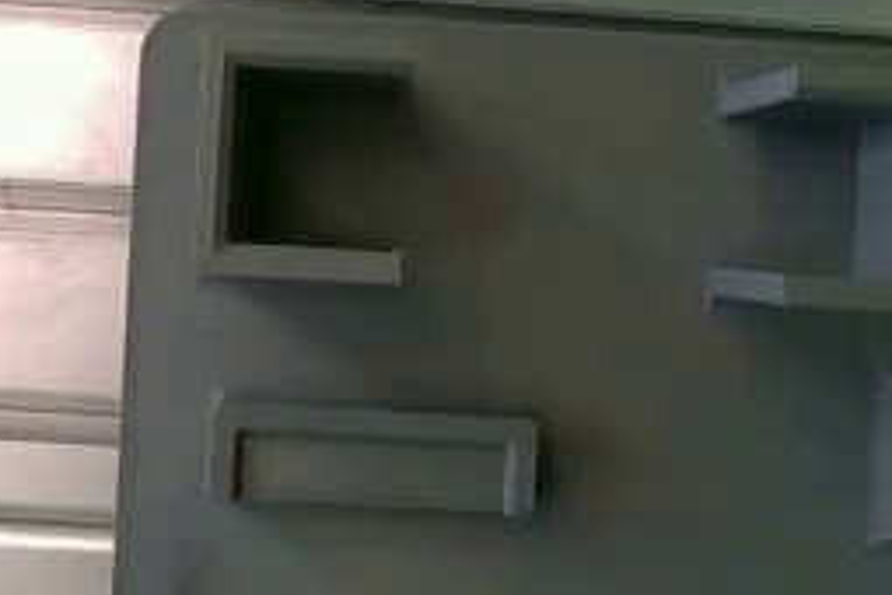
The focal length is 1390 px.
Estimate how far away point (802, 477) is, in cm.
26.2
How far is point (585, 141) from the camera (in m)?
0.26
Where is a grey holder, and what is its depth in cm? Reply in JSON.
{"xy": [876, 159], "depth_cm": 25.5}
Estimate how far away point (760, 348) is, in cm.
26.1
